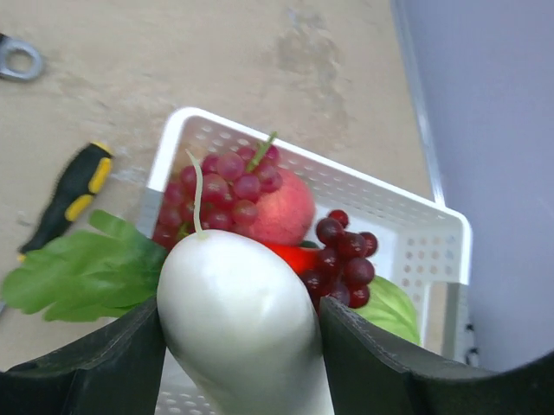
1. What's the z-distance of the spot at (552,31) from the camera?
40.5 centimeters
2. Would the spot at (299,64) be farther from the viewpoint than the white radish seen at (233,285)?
Yes
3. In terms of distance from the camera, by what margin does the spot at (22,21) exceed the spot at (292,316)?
16.7 centimeters
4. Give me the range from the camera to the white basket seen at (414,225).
39.9 centimeters
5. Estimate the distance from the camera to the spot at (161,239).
23.9 centimeters
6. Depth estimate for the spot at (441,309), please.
39.2 centimeters
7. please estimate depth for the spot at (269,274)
12.2 centimeters
